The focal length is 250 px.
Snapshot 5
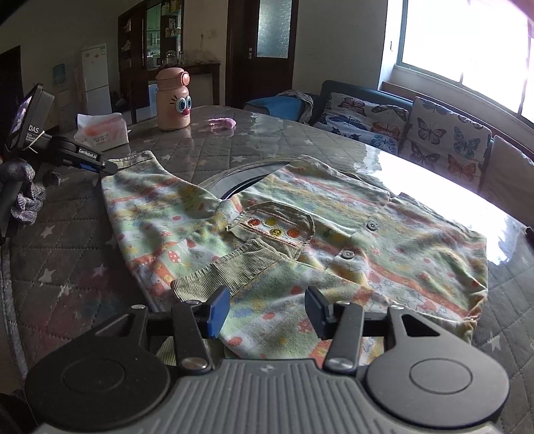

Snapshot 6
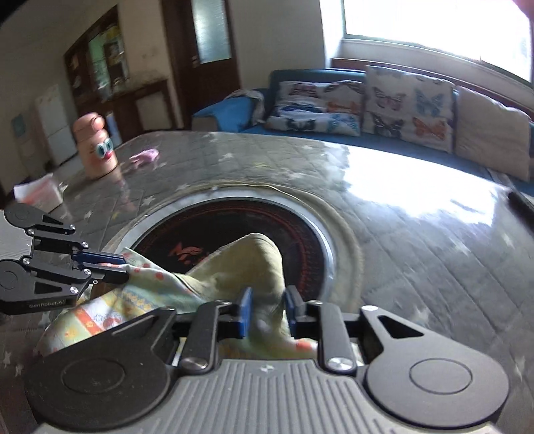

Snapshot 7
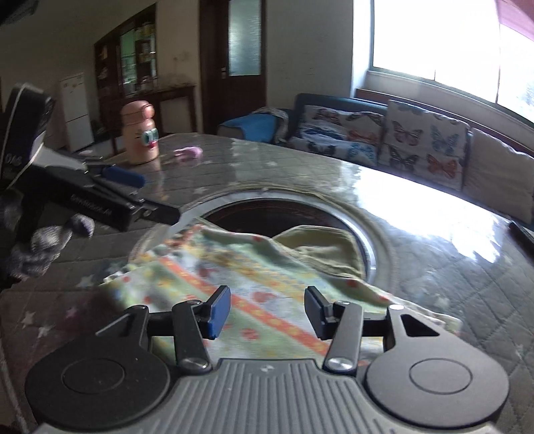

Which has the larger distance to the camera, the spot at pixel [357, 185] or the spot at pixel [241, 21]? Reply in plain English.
The spot at pixel [241, 21] is further.
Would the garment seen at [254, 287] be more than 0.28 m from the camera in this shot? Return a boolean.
False
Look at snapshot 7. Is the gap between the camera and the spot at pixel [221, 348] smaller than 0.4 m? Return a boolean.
True
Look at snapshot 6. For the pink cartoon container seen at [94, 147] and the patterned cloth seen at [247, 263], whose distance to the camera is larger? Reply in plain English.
The pink cartoon container is the more distant one.
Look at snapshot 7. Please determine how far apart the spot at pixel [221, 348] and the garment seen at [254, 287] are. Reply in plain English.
0.066 m
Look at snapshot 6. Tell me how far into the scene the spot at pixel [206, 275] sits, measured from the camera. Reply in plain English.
About 0.203 m.
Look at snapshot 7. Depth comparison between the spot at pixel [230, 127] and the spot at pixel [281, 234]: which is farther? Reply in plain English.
The spot at pixel [230, 127] is further away.
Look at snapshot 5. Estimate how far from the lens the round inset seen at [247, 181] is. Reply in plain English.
The camera is 0.357 m from the round inset seen at [247, 181].
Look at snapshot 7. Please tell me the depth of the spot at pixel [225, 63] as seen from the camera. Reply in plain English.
Maybe 2.329 m.
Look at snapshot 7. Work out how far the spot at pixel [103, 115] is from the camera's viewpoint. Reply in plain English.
Around 3.774 m.
